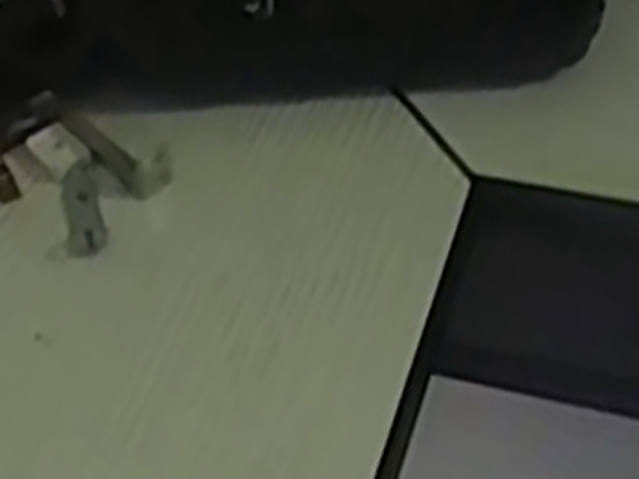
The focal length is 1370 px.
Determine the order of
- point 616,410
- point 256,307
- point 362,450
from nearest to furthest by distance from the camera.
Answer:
point 362,450
point 256,307
point 616,410

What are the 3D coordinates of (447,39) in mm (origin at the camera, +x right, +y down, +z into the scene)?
(45, -71, 492)

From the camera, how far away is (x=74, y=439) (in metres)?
0.39

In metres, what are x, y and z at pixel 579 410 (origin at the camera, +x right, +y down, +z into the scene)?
(0.105, 0.069, 0.578)

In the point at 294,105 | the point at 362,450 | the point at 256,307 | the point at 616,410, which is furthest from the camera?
the point at 616,410

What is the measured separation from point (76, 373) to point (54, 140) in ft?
0.32

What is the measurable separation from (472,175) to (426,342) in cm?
7.1

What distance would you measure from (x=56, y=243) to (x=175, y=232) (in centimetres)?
3.9

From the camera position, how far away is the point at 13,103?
0.47 m

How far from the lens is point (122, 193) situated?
0.45 metres

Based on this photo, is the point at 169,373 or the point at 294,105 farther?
the point at 294,105

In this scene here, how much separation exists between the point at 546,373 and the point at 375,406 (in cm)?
19.2

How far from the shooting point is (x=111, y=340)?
0.41 metres

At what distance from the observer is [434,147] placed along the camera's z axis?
1.515 ft

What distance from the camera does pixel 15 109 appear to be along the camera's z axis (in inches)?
18.46

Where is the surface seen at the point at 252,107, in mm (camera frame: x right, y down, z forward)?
(-24, -47, 485)

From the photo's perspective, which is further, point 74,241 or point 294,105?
point 294,105

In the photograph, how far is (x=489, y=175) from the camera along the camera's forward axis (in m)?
0.45

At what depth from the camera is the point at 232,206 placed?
0.45 m

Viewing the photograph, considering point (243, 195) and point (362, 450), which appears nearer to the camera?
point (362, 450)

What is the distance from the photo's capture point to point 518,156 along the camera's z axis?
1.480ft

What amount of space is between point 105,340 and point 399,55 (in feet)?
0.52

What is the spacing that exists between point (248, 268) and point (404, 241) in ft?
0.16
